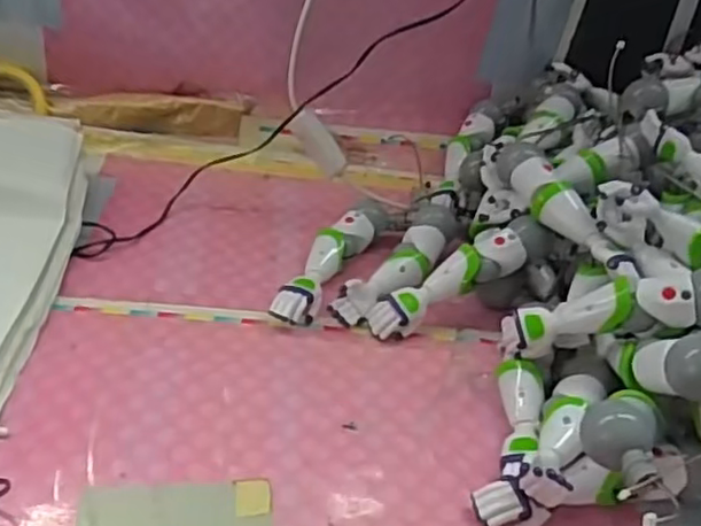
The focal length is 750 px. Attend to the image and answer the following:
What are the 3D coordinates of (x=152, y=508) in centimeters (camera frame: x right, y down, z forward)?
(-9.4, 11.6, 35.2)

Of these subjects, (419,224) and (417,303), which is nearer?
(417,303)

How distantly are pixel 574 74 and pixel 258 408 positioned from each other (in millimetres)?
436

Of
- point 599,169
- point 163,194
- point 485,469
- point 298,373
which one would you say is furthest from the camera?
point 163,194

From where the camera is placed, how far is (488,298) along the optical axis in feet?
1.882

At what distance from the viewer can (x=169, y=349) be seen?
0.508 m

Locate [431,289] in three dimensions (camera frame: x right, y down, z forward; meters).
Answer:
(0.058, 0.019, 0.538)

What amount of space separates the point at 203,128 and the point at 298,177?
10.4 cm

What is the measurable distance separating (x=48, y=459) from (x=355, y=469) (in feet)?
0.585

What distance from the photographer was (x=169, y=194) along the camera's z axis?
652mm

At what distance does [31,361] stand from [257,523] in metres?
0.218

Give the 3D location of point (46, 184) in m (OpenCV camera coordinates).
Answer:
(-0.242, -0.063, 0.589)

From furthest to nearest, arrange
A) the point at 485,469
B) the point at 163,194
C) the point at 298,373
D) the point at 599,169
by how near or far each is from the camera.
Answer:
the point at 163,194
the point at 599,169
the point at 298,373
the point at 485,469

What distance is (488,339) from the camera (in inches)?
21.58

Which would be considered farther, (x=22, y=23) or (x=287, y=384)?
(x=22, y=23)

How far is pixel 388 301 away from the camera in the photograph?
0.538m

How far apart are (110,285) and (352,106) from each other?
0.306 m

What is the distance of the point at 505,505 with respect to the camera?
41.6 centimetres

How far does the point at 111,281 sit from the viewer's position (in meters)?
0.558

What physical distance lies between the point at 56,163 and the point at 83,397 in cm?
22.1

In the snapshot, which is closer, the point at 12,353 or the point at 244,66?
the point at 12,353

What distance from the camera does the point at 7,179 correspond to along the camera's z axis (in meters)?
0.589

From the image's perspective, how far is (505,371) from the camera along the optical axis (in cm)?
50.3
